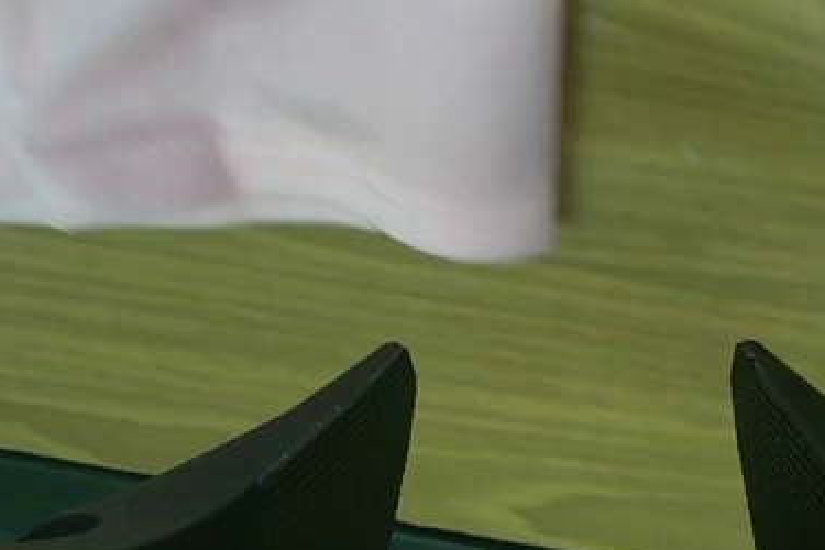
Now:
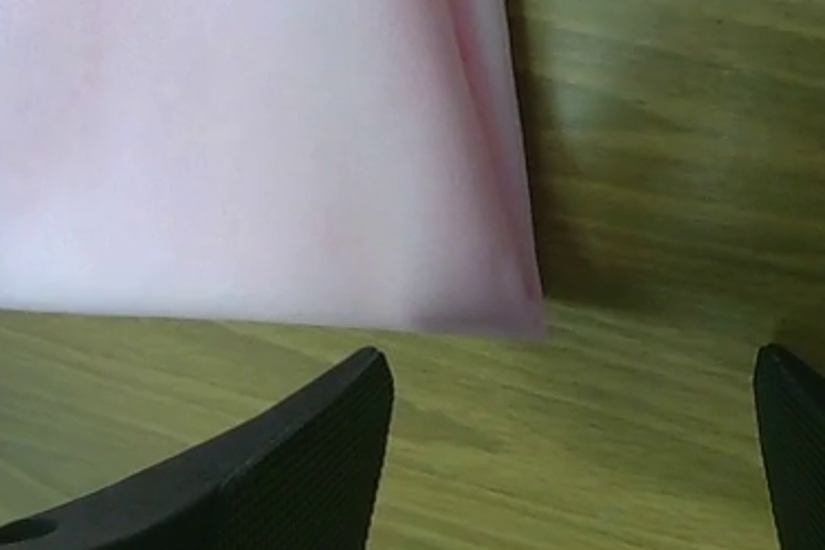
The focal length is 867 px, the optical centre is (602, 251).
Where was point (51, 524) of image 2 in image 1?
on the gripper
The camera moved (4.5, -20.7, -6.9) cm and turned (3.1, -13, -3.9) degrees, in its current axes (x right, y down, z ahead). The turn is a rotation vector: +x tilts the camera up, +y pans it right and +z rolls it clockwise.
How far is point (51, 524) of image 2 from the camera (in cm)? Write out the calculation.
Same point in image 1: it moves with the camera, so can't triangulate
Depth ≈ 7.8 cm
